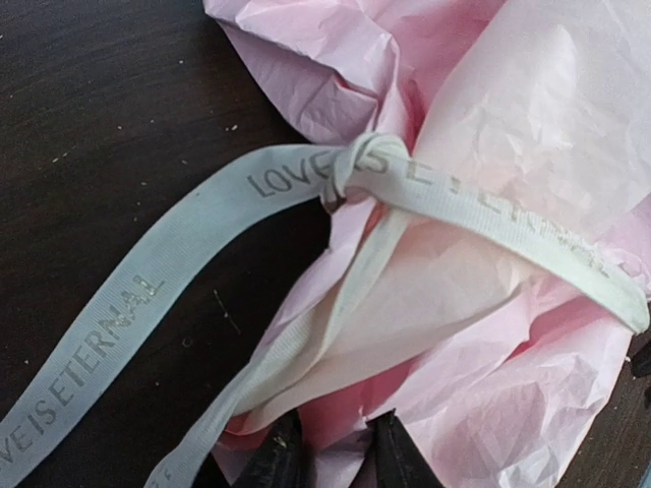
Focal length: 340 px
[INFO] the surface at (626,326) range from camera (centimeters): 8
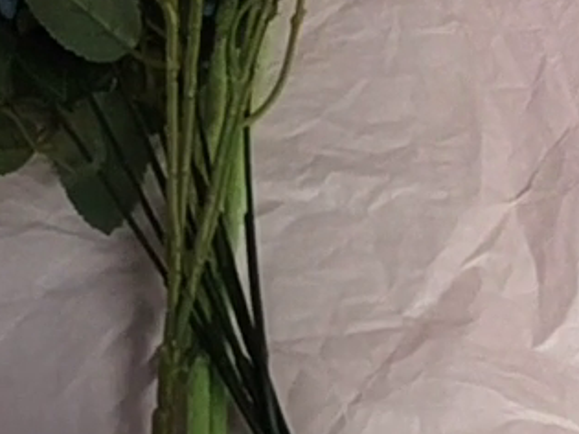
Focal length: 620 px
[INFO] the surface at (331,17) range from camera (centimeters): 25
